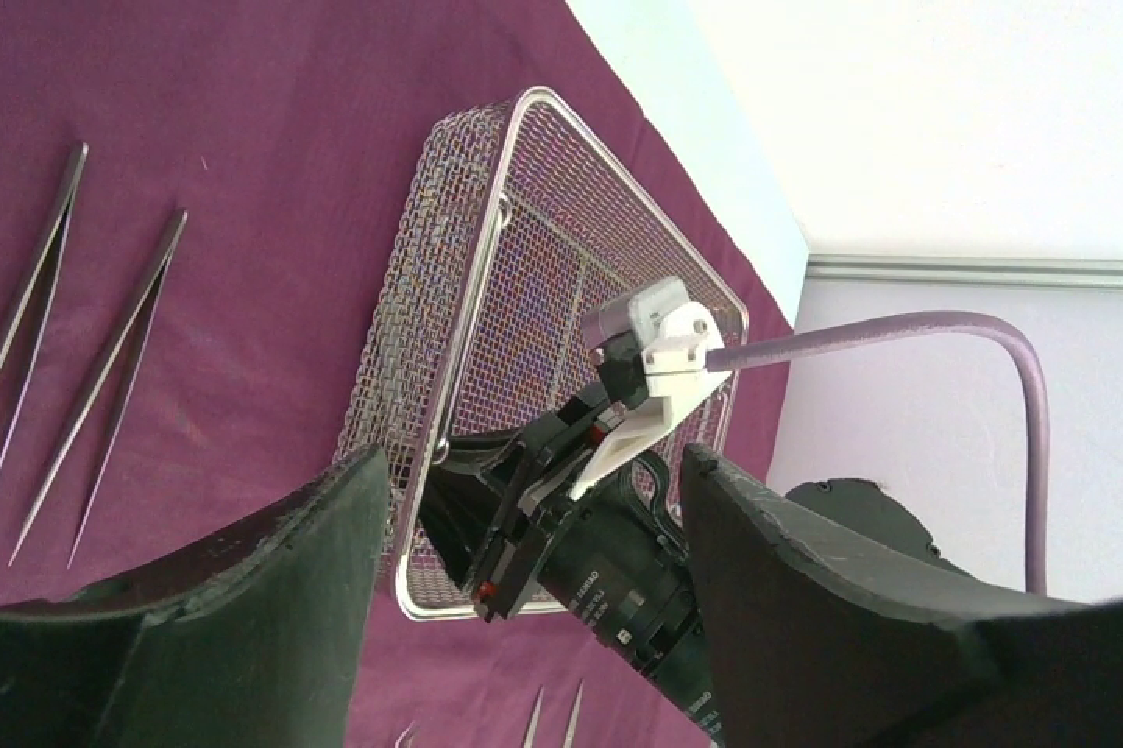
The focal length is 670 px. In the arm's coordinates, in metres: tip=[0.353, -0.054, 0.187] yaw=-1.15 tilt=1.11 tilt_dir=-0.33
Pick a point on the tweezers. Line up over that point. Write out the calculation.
Tweezers: at (42, 276)
Where the gripper would land: (160, 380)
Error right in the picture ≈ -0.035 m
Error up in the picture ≈ 0.040 m
Picture right, in the arm's axes = (cos(yaw), sin(yaw)) = (cos(-1.15), sin(-1.15)) = (0.408, -0.913)
Picture up, in the arm's axes = (-sin(yaw), cos(yaw)) = (0.913, 0.408)
Move = error right * picture right + error up * picture up = -0.035 * (0.408, -0.913) + 0.040 * (0.913, 0.408) = (0.022, 0.048) m
Goal = tip + move = (0.353, -0.054) + (0.022, 0.048) = (0.375, -0.006) m
Distance to move = sqrt(0.022^2 + 0.048^2) = 0.053 m
Already lined up (within 0.02 m)? 0.053 >= 0.02, so no
